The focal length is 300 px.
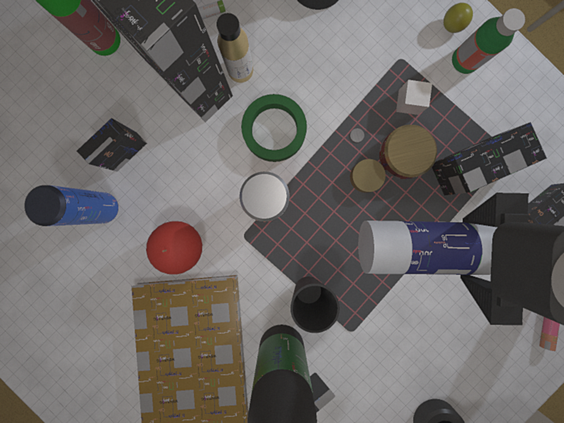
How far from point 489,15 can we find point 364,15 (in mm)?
216

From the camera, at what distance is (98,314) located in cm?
51.5

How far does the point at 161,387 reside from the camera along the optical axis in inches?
19.39

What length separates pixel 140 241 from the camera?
51.7 cm

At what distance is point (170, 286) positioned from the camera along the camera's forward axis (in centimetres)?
49.5

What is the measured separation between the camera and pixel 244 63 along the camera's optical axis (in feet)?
1.523

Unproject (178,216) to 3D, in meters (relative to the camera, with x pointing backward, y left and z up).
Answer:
(-0.518, 0.176, -0.009)

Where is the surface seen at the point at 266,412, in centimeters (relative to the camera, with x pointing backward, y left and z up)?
(-30.8, 1.5, -20.4)

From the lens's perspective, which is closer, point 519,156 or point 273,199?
point 273,199

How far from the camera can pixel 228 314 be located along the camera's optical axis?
494mm

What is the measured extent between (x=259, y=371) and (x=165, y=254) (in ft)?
0.678

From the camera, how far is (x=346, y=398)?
0.515 meters

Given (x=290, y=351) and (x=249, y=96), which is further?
(x=249, y=96)

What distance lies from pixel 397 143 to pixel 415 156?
1.36 inches

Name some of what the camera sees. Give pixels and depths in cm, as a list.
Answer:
- can [264,196]: 39.5 cm
- battery [549,334]: 50.0 cm
- box [173,48]: 31.8 cm

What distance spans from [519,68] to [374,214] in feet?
1.172

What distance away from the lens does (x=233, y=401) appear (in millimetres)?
493
